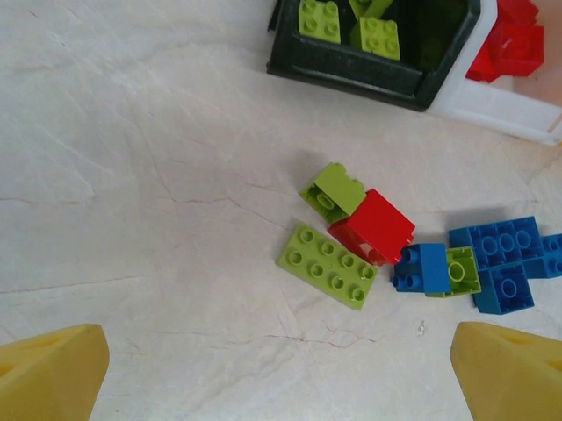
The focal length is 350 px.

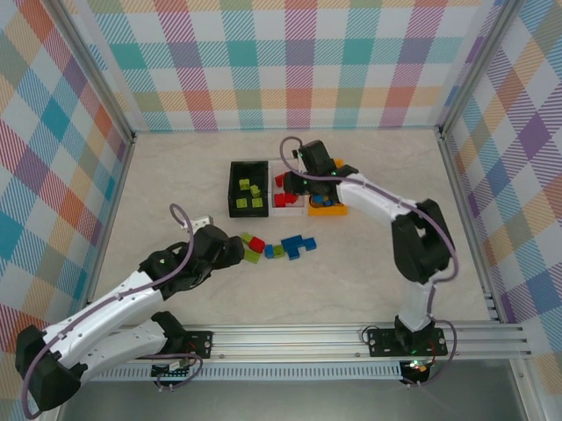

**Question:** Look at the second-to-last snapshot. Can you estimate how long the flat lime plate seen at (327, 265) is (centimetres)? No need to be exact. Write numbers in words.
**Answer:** Six centimetres.

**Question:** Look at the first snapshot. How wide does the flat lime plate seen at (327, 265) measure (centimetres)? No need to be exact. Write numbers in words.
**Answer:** Three centimetres.

